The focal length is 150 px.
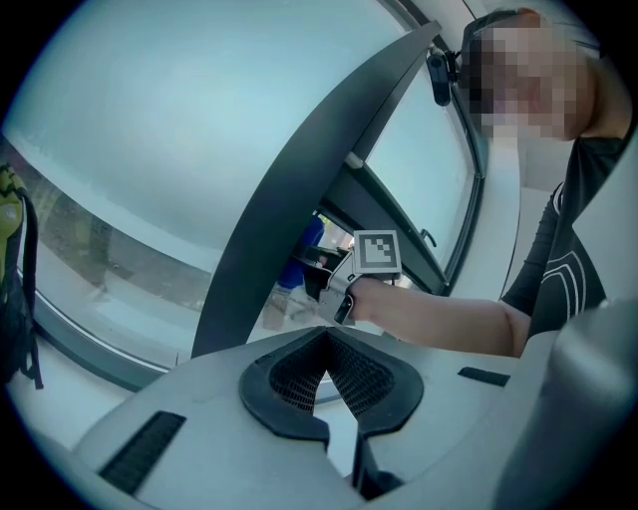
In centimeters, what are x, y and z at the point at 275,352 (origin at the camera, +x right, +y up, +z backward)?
(-2.5, -5.2, -6.9)

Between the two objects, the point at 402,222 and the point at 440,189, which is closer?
the point at 402,222

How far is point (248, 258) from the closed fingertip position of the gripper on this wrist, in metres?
0.124

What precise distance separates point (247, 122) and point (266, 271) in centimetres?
25.1

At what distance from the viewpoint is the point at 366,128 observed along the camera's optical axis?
220 mm

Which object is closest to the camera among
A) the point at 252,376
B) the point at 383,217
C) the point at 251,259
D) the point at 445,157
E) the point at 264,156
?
the point at 252,376

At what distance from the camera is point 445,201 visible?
1.850 ft

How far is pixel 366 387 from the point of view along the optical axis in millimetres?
64

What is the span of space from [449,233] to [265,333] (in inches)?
37.79

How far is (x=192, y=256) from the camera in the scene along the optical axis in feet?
0.751

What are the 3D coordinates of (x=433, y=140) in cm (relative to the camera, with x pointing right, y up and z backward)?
(43.4, 44.3, -42.9)

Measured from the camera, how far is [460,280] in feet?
2.184

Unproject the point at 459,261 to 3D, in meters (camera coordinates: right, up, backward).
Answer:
(0.765, -0.046, -0.676)

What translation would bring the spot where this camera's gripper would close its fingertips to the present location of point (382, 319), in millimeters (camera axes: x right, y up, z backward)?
(78, -42, -90)

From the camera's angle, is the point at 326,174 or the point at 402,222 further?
the point at 402,222

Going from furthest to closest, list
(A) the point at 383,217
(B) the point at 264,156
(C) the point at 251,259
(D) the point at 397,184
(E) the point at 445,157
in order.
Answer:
(E) the point at 445,157 > (D) the point at 397,184 > (A) the point at 383,217 > (B) the point at 264,156 > (C) the point at 251,259

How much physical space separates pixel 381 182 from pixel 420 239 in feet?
0.760

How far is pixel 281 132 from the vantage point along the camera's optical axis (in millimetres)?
221

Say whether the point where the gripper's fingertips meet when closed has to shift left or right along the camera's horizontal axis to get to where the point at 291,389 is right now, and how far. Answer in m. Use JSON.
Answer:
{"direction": "left", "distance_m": 0.025}

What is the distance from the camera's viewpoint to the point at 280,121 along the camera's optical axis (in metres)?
0.212

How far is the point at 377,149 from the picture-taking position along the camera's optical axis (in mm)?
338

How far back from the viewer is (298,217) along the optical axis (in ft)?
0.612

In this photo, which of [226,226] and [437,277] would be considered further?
[437,277]

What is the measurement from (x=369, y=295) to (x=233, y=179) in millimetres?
284

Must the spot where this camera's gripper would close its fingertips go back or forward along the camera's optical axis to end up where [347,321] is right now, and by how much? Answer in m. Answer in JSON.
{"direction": "forward", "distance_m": 0.113}

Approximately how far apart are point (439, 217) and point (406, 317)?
1.977 ft
